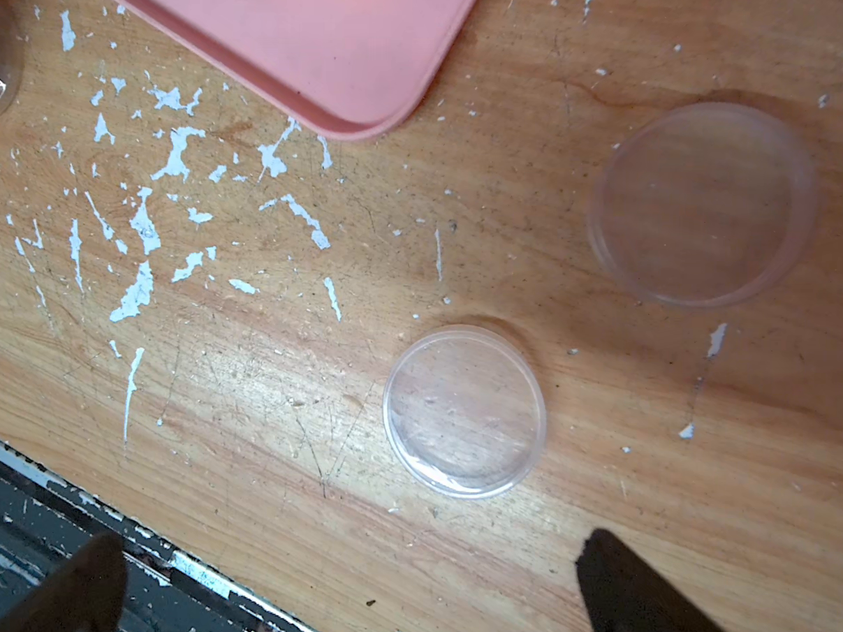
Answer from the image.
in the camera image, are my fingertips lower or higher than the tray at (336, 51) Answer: Lower
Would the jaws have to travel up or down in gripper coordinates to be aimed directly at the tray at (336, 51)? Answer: Up
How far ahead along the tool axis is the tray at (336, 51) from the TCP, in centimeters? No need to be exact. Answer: Around 17 centimeters
